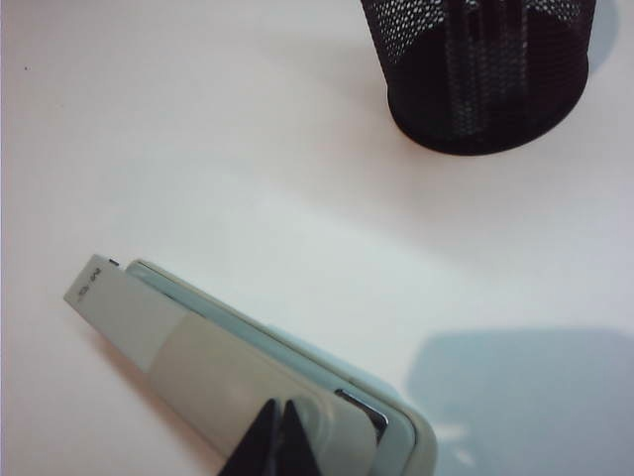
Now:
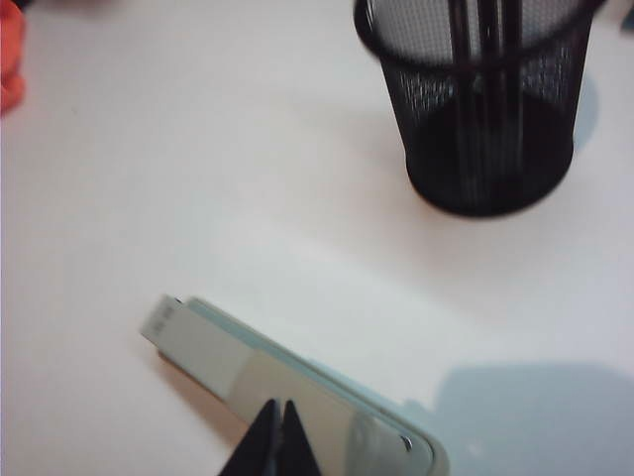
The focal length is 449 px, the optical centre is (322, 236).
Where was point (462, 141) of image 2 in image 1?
[453, 47]
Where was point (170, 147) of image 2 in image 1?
[120, 95]
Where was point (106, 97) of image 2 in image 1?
[55, 47]
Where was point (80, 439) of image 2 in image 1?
[4, 426]
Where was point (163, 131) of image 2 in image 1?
[114, 78]
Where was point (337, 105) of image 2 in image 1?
[309, 38]
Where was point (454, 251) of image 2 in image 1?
[444, 196]
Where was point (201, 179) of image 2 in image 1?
[153, 129]
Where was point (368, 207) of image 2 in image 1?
[342, 151]
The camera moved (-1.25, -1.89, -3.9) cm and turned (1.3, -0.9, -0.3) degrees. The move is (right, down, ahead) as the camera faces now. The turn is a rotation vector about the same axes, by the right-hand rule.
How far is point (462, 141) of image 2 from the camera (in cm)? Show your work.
In image 1: (453, 47)
Lens distortion: small
Corrected for the turn = (453, 47) rotated by (-1.3, 0.9, 0.3) degrees = (460, 59)
Parallax in y = 59 - 141 = -82 px
Pixels from centre = 59 - 236 = -177 px
Depth = (focal length × move down - pixels from centre × move ahead) / parallax = (449 × (-1.89) - (-177) × (-3.9)) / (-82) = (-848.61 - 690.3) / (-82) = -1538.91 / (-82) = 18.8 cm
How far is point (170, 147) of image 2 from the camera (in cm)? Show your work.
In image 1: (120, 95)
Lens distortion: small
Corrected for the turn = (120, 95) rotated by (-1.3, 0.9, 0.3) degrees = (130, 106)
Parallax in y = 106 - 147 = -41 px
Pixels from centre = 106 - 236 = -130 px
Depth = (focal length × move down - pixels from centre × move ahead) / parallax = (449 × (-1.89) - (-130) × (-3.9)) / (-41) = (-848.61 - 507) / (-41) = -1355.61 / (-41) = 33.1 cm
